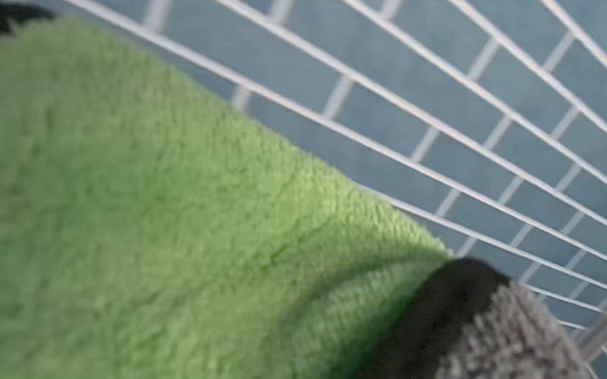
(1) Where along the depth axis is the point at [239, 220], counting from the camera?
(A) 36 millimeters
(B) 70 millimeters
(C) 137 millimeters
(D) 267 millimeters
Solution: (B) 70 millimeters
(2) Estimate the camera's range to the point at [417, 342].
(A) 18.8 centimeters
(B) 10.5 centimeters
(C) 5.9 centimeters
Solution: (C) 5.9 centimeters
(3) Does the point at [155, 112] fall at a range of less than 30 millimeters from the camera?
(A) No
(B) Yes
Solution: (A) No
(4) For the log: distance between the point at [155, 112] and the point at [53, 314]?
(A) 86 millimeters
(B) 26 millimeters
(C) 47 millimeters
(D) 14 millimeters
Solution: (B) 26 millimeters
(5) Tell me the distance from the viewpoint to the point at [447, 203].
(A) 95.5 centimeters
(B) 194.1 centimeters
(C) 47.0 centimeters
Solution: (C) 47.0 centimeters
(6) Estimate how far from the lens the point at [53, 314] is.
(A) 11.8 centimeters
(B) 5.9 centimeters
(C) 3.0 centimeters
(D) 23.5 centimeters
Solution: (B) 5.9 centimeters
